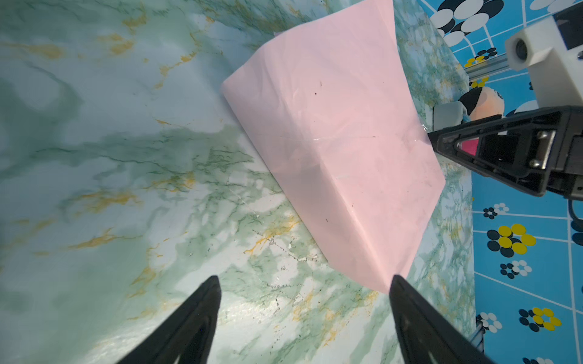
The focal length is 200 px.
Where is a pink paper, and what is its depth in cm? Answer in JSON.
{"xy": [318, 96], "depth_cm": 13.9}
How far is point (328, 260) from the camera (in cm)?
22.1
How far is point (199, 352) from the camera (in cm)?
7.9
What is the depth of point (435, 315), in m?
0.07
